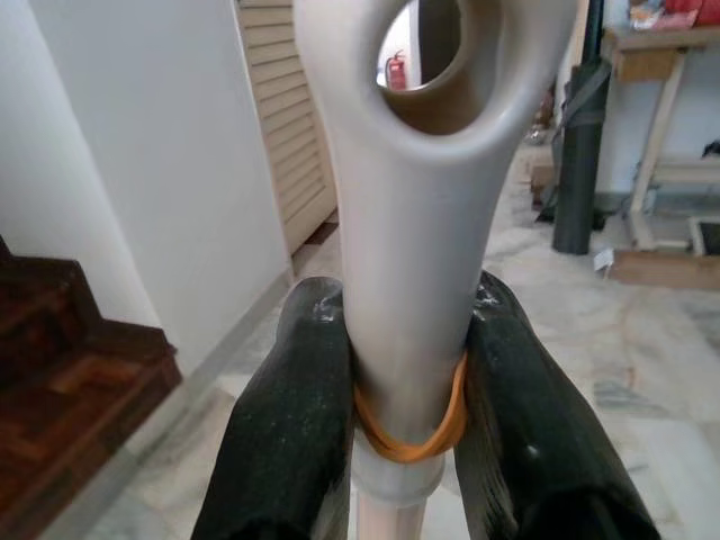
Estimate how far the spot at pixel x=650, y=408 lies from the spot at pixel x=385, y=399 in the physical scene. 121 cm
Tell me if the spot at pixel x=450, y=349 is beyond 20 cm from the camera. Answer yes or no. No
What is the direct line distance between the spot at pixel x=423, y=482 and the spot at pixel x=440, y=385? 4 cm
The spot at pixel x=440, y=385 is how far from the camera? 7 cm
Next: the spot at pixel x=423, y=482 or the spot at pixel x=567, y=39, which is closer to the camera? The spot at pixel x=567, y=39
